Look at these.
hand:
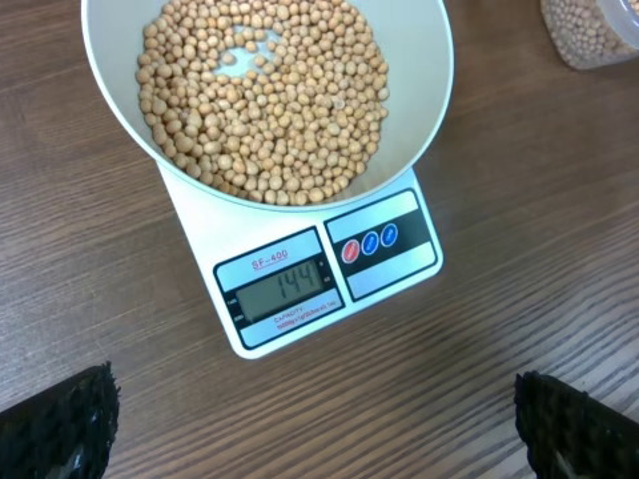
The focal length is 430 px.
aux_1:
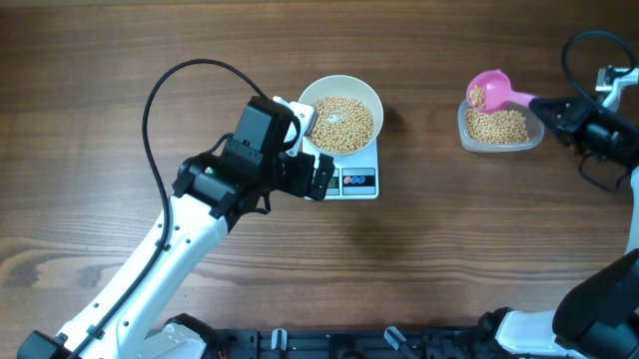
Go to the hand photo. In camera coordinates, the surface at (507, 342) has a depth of 31.5 cm.
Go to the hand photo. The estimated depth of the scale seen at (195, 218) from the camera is 25.2 cm.
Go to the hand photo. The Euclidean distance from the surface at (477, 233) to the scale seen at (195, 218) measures 20.1 cm.
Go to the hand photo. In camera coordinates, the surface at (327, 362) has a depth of 28.3 cm.
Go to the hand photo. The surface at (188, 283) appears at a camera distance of 26.9 cm.
